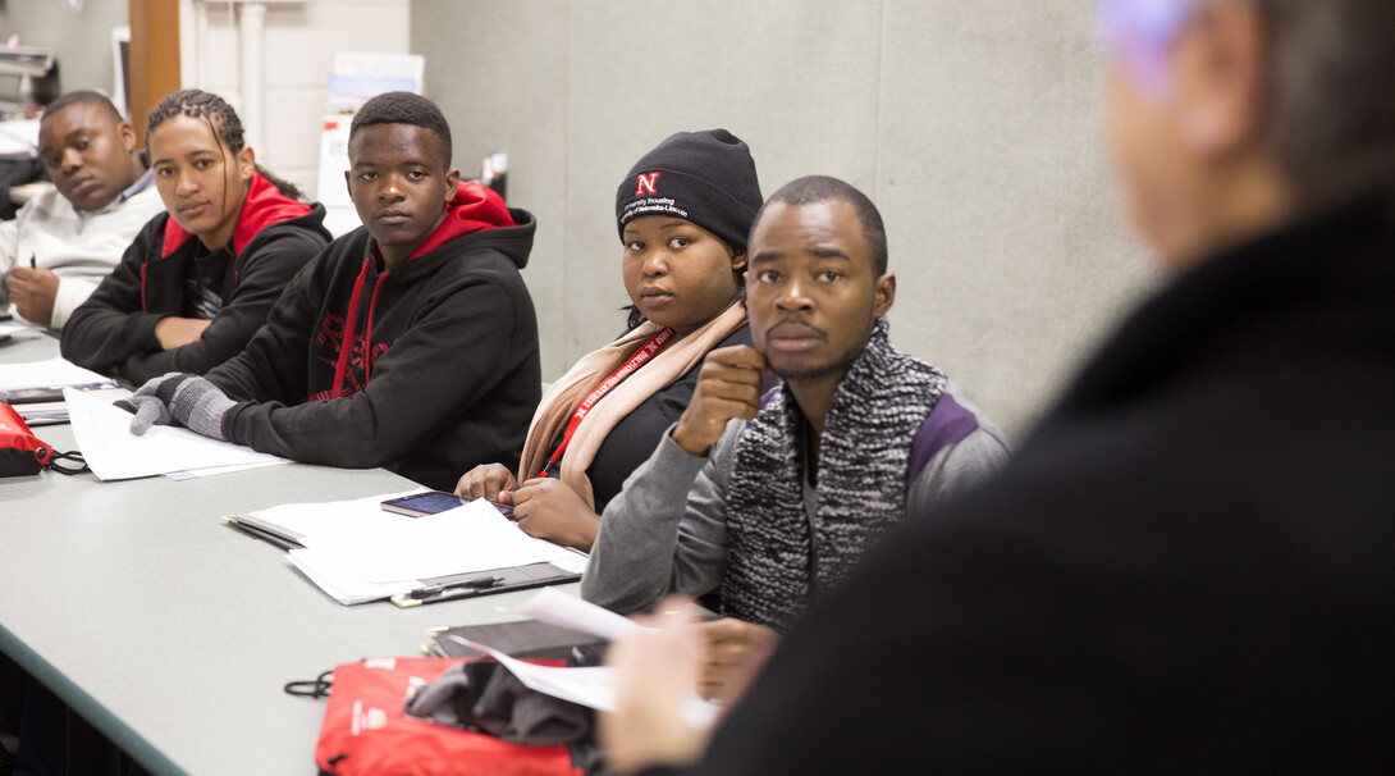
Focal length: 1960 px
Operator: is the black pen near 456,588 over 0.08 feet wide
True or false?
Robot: false
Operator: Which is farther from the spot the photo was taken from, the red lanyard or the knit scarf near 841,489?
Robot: the red lanyard
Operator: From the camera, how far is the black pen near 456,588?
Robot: 6.9 feet
